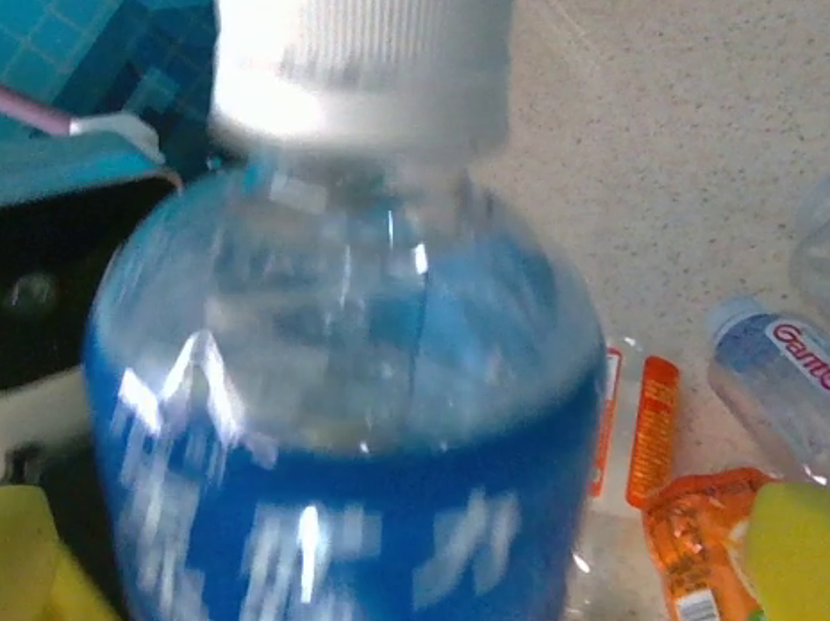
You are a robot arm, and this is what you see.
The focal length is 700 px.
Of the white cap near (359, 13) and the orange bottle near (707, 577), which is closer to the fingertips on the gripper?
The white cap
The white cap near (359, 13) is where the blue-labelled bottle near (805, 370) needs to go. Does it have to move closer to the camera or farther from the camera?
Closer
Should the gripper move to the right or to the left in order to line up with the blue-labelled bottle near (805, 370)?
Right
The white cap near (359, 13) remains still. In the picture, must the blue-labelled bottle near (805, 370) travel down or up to get to it?
Up
